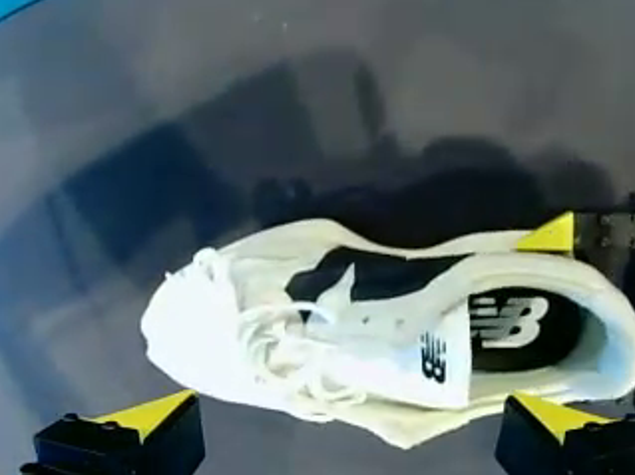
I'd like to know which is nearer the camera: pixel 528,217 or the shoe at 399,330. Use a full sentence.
Looking at pixel 528,217 and the shoe at 399,330, what sits nearer the lens is the shoe at 399,330.
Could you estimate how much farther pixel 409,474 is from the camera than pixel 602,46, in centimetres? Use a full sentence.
The distance from the camera to pixel 409,474 minus the distance to pixel 602,46 comes out to 6.6 centimetres.
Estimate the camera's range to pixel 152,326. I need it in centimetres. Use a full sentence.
Pixel 152,326 is at a depth of 25.0 centimetres.
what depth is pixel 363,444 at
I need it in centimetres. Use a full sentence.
The depth of pixel 363,444 is 28.9 centimetres.
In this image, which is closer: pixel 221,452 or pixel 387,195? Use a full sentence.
The nearer to the camera, of pixel 221,452 and pixel 387,195, is pixel 387,195.
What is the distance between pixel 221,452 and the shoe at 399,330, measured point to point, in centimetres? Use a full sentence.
The Euclidean distance from pixel 221,452 to the shoe at 399,330 measures 24.0 centimetres.
